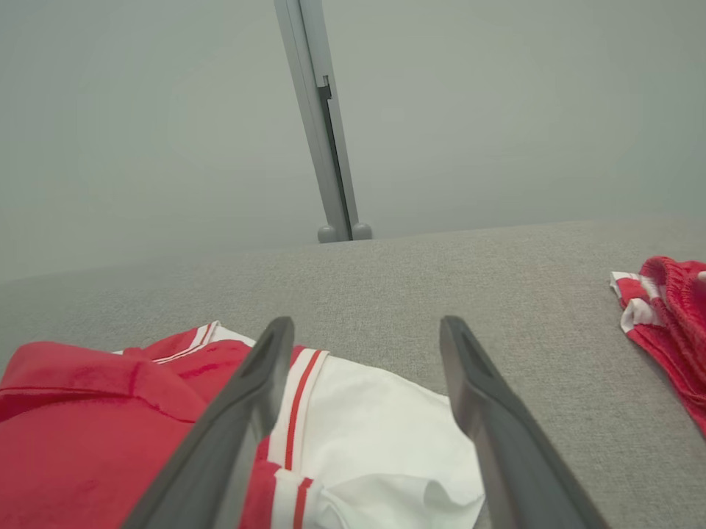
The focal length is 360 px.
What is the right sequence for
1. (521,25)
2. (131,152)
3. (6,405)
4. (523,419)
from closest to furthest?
(523,419), (6,405), (521,25), (131,152)

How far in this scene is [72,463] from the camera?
146mm

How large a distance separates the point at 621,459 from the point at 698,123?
0.688 metres

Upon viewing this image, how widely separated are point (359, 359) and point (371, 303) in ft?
0.213

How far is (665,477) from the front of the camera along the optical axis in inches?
6.25

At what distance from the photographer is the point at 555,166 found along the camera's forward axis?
0.656m

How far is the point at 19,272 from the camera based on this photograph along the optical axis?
95.0 cm

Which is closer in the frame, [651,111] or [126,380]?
[126,380]

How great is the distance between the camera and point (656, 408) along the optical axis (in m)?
0.188

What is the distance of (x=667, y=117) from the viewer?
1.940 feet

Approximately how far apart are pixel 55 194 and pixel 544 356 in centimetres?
99.6

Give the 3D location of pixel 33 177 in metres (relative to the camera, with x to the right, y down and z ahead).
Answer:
(-0.694, -0.189, 0.791)

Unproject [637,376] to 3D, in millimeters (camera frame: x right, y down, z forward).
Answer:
(168, 66, 206)

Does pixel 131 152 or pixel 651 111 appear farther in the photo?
pixel 131 152

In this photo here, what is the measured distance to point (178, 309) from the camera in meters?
0.344

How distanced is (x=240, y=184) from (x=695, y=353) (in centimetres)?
73.1

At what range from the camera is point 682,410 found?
185 millimetres

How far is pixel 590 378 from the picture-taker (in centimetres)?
21.0

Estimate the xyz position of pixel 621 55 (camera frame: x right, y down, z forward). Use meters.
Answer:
(0.404, -0.317, 0.556)

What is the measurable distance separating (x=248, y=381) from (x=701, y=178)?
868 mm

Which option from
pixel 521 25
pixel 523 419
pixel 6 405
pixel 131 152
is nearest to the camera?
pixel 523 419

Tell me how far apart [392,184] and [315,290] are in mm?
431

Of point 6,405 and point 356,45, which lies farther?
point 356,45
